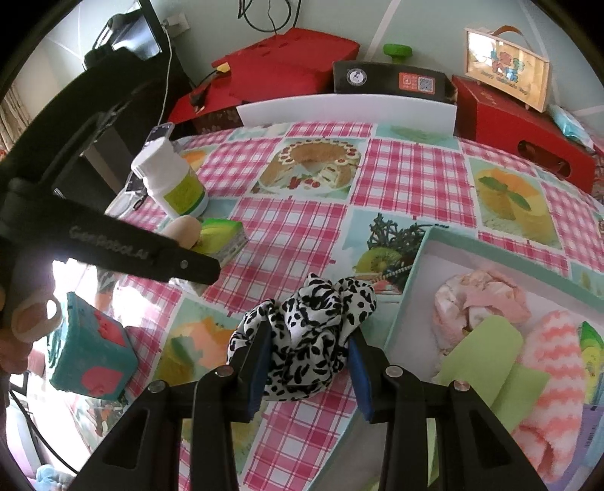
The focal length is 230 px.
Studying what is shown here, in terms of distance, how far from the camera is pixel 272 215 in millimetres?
222

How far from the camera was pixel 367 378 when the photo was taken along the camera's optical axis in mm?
74

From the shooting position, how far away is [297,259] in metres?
0.19

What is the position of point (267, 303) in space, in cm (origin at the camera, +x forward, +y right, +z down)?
(11.9, -2.0, 1.9)

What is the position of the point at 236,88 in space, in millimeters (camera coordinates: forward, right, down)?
(351, -141, -357)

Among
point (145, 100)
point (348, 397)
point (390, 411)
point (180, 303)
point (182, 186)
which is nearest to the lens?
point (390, 411)

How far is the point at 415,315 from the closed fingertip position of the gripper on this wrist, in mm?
72

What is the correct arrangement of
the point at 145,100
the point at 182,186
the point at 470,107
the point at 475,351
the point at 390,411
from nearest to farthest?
the point at 390,411
the point at 475,351
the point at 182,186
the point at 470,107
the point at 145,100

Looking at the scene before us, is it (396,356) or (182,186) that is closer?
(396,356)

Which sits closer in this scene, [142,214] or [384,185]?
[384,185]

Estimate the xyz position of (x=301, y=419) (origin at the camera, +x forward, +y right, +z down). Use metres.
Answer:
(0.123, -0.003, 0.096)

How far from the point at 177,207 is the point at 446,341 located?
0.28 meters

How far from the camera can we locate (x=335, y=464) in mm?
102

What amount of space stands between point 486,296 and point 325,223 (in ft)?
0.47

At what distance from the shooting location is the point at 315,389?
107 mm

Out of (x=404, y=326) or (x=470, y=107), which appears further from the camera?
(x=470, y=107)

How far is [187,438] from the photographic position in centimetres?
12.6

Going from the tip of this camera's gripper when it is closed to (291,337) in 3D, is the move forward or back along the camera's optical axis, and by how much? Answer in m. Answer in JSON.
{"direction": "back", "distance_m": 0.026}

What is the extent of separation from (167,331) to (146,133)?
0.63 metres

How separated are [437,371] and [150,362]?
0.762 feet

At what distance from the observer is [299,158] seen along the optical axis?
26.2cm

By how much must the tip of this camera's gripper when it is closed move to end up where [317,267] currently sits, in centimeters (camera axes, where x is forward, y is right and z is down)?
(5.0, 0.8, -3.5)

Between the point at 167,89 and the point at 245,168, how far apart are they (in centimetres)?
50.3

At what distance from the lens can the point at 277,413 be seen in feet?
0.42

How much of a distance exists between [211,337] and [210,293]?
1.57 inches

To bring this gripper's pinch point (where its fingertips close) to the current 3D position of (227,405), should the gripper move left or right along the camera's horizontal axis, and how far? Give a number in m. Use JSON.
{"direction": "left", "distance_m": 0.026}

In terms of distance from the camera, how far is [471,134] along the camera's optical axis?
274mm
